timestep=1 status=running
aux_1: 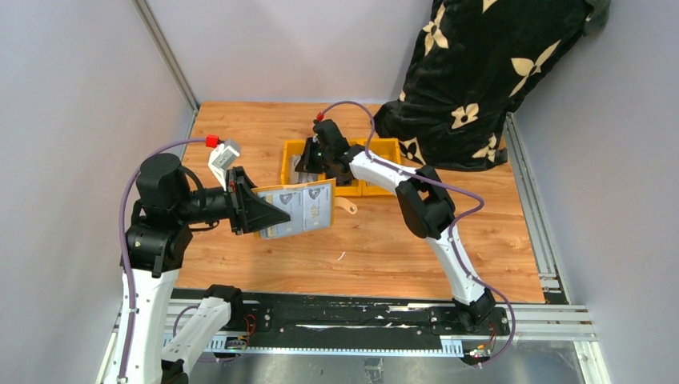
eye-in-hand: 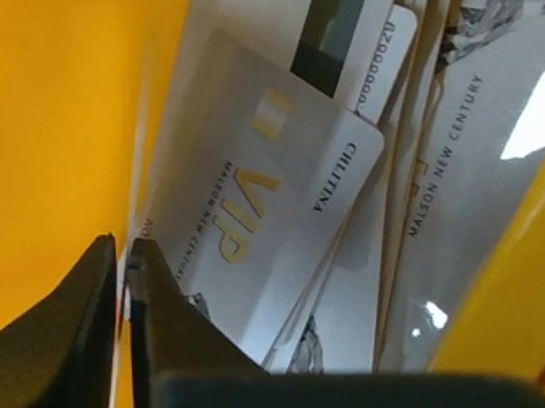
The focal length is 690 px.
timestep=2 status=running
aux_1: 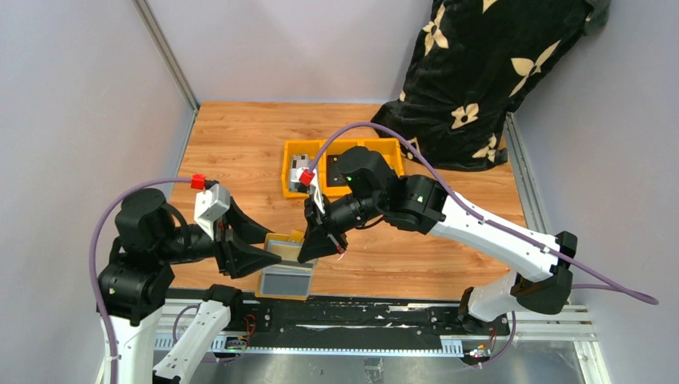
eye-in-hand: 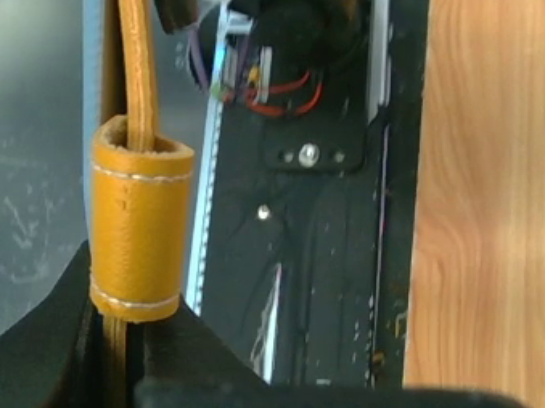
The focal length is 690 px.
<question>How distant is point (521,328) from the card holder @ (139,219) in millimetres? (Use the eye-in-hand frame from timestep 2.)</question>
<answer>Somewhere around 385mm.</answer>
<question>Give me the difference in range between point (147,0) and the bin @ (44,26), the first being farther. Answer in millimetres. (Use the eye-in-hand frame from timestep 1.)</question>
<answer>23mm behind.</answer>
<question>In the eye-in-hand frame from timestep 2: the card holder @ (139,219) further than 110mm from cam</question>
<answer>No</answer>
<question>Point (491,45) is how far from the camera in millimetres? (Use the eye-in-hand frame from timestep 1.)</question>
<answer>Approximately 146mm.</answer>
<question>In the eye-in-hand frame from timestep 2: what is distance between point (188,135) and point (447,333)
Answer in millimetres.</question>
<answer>226mm or so.</answer>
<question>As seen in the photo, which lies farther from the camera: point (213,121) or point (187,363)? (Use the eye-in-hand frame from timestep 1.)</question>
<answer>It would be point (213,121).</answer>
